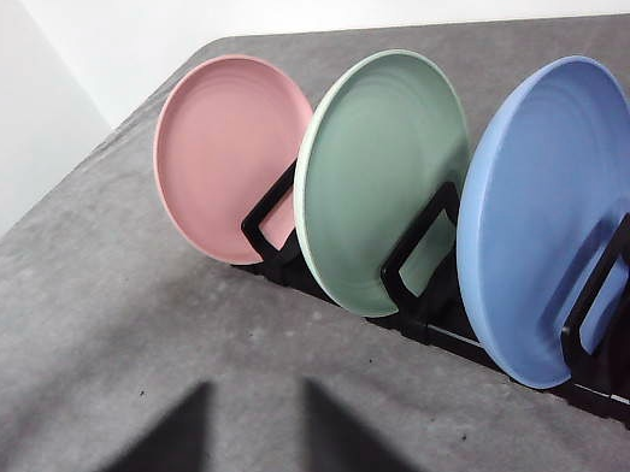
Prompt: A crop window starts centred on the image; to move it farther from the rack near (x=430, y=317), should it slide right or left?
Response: Left

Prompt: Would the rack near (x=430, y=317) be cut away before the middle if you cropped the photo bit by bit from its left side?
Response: No

